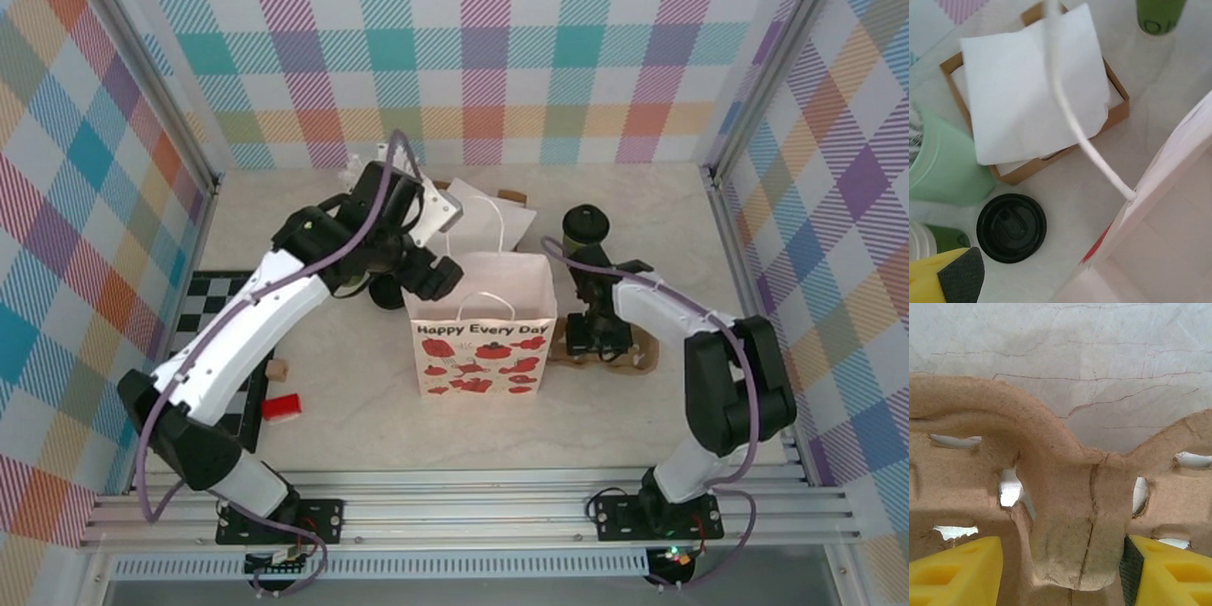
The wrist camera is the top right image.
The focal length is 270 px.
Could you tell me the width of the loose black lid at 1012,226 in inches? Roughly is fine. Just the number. 4
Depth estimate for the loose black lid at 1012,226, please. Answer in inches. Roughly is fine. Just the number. 14
